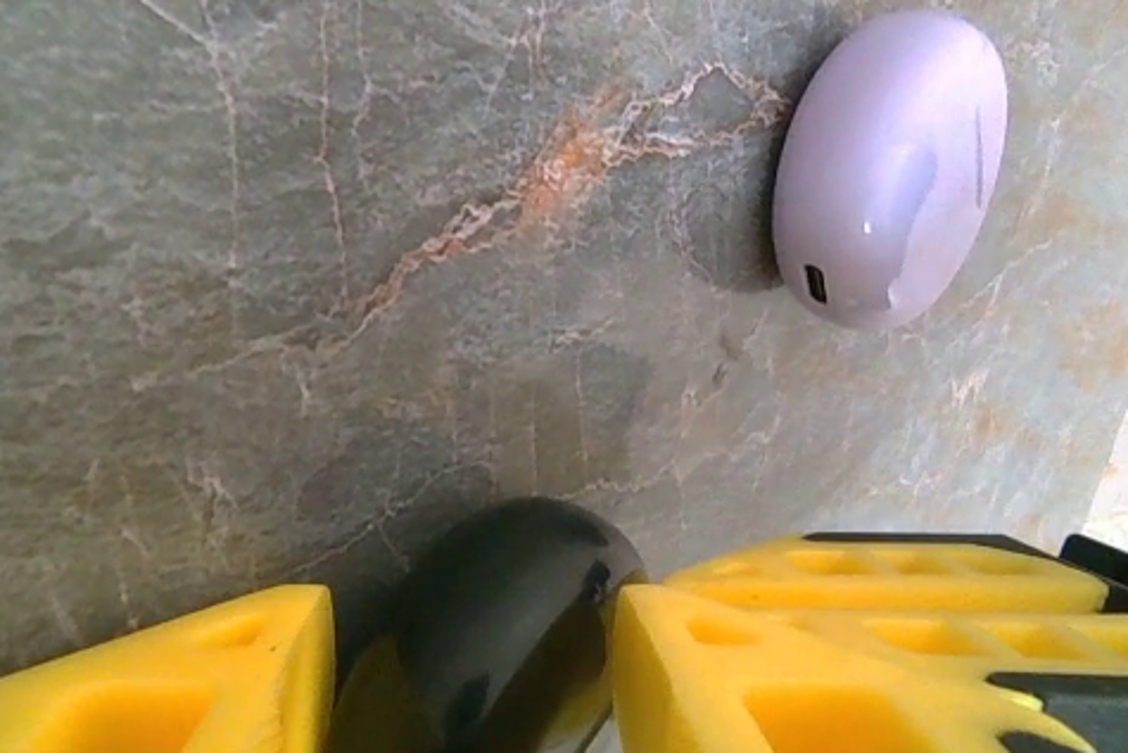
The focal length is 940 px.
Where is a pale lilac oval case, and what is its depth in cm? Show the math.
Pixel: (896, 131)
Endpoints: (849, 325), (928, 9)
Size in the image = sqrt((928 - 849)^2 + (325 - 9)^2) = 326 px
True size ≈ 4.7 cm
Depth = focal length * true size / size in the image = 940 * 4.7 / 326 = 13.6 cm
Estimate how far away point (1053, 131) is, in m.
0.248
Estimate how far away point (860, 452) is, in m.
0.208
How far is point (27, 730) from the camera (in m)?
0.063
